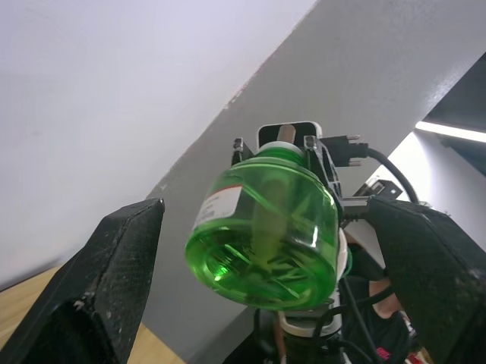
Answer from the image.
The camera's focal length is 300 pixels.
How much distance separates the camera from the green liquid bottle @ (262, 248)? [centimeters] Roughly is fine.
The camera is 9 cm from the green liquid bottle @ (262, 248).

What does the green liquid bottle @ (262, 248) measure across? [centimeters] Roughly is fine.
I'd put it at 5 cm.

